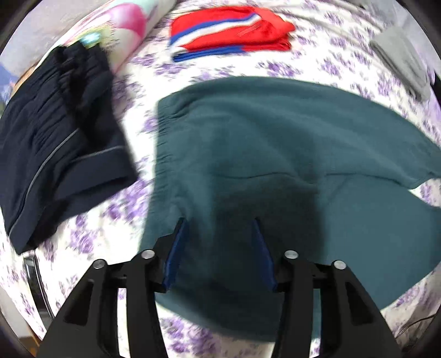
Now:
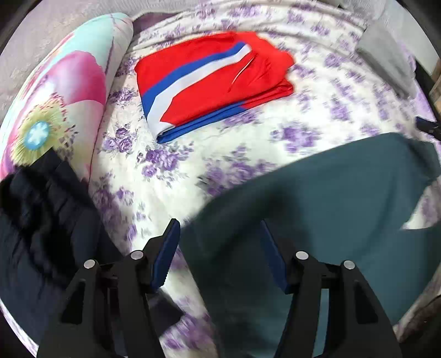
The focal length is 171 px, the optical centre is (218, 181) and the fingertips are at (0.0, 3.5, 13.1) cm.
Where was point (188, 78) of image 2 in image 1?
[207, 29]
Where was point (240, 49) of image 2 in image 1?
[251, 16]
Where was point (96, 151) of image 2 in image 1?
[126, 62]
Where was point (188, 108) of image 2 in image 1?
[201, 43]
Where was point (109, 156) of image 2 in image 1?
[134, 66]
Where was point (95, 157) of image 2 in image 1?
[124, 64]
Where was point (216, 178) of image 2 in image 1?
[204, 78]
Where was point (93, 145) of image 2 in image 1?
[125, 57]
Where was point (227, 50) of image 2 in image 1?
[242, 17]
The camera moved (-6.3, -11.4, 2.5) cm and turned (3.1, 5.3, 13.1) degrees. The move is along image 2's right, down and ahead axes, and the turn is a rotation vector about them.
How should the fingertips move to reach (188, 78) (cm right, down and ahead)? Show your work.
Match in image 1: (207, 29)
Lens distortion: too large to triangulate
Depth by eye: about 20.9 cm
Right of the camera: about -4.4 cm
Down from the camera: about -14.7 cm
From the fingertips = (right, down, depth) - fingertips = (-4.4, -14.7, 20.9) - (0.0, 3.5, 13.1) = (-4.4, -18.2, 7.8) cm
Between the fingers? no
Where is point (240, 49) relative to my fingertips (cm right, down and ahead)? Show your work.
Match in image 1: (251, 16)
Lens distortion: too large to triangulate
Depth by eye: about 21.3 cm
Right of the camera: about 3.5 cm
Down from the camera: about -21.4 cm
From the fingertips = (right, down, depth) - fingertips = (3.5, -21.4, 21.3) - (0.0, 3.5, 13.1) = (3.5, -24.9, 8.2) cm
Between the fingers? no
